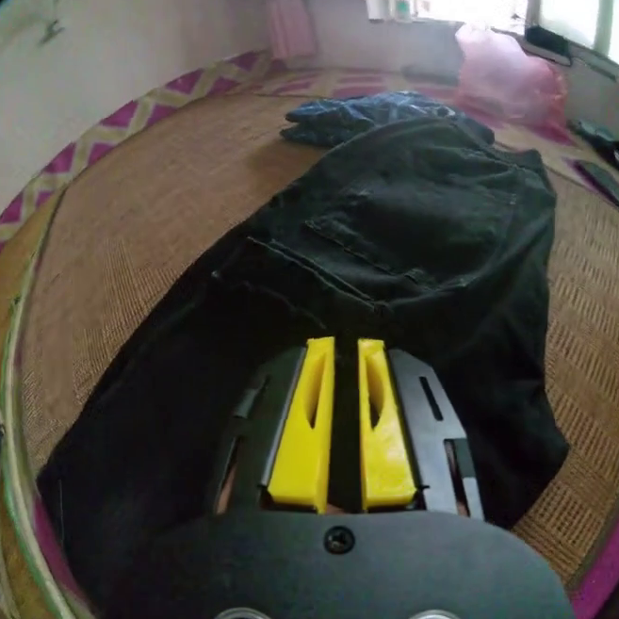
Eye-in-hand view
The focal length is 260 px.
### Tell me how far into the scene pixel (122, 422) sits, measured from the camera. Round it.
It's about 8 in away.

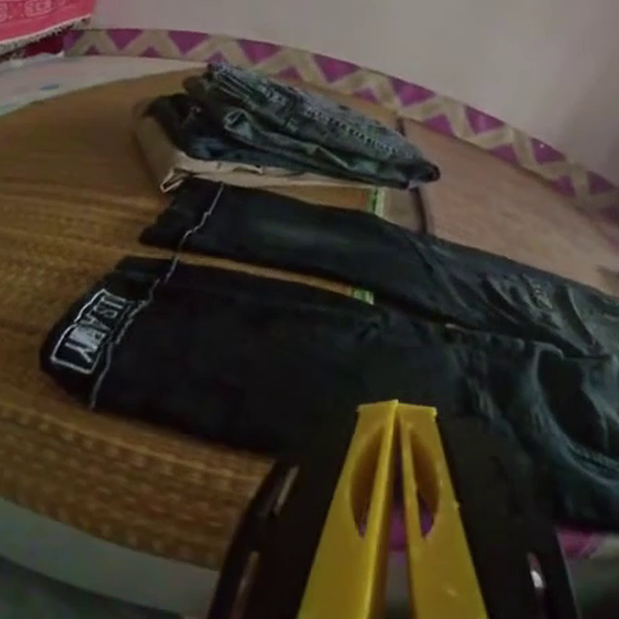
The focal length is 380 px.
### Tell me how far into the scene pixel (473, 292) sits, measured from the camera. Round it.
It's about 21 in away.

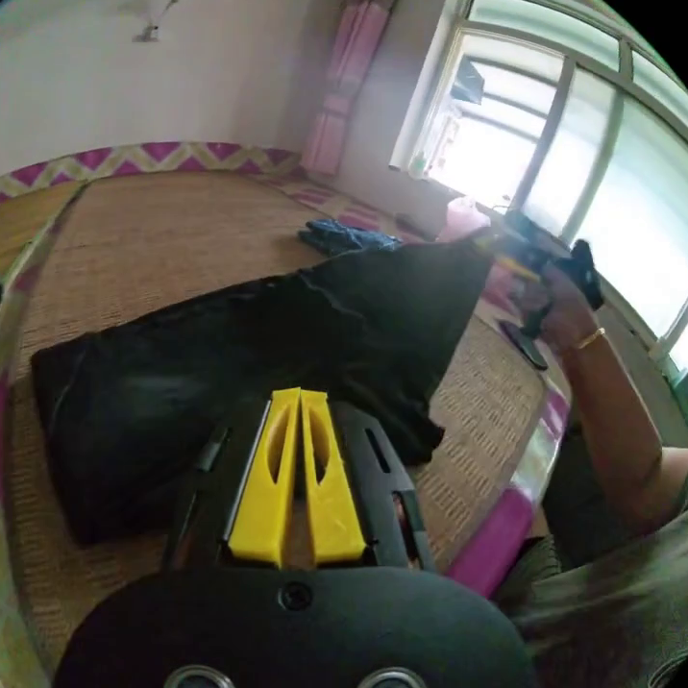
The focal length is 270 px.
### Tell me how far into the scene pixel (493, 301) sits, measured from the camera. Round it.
It's about 38 in away.

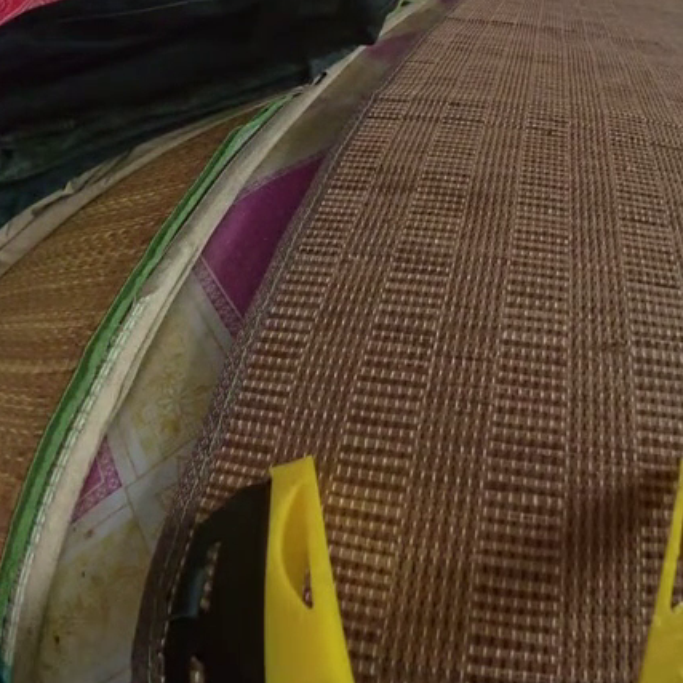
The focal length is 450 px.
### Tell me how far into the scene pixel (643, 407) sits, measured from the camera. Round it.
It's about 7 in away.

